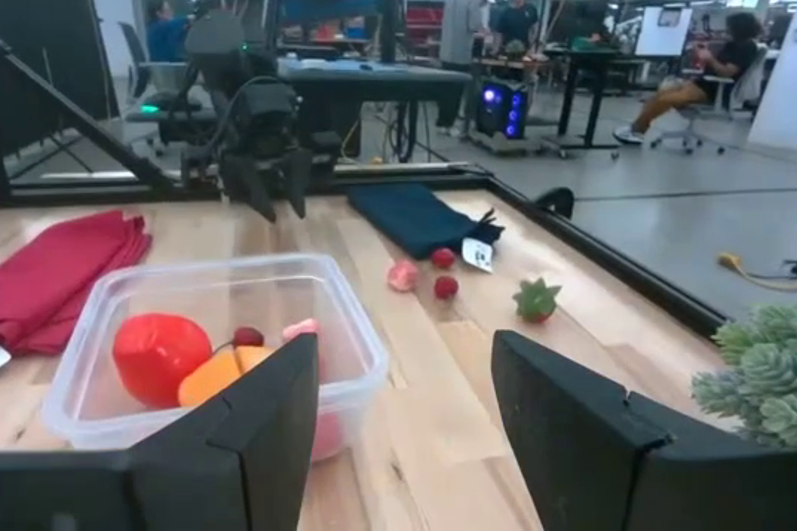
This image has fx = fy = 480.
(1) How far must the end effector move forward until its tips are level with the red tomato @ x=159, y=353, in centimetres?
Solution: The red tomato @ x=159, y=353 is 16.0 centimetres ahead.
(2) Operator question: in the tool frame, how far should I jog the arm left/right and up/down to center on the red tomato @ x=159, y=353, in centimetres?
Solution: The in-plane displacement from the gripper axis to the red tomato @ x=159, y=353 amounts to 13.4 centimetres to the left and 9.8 centimetres down.
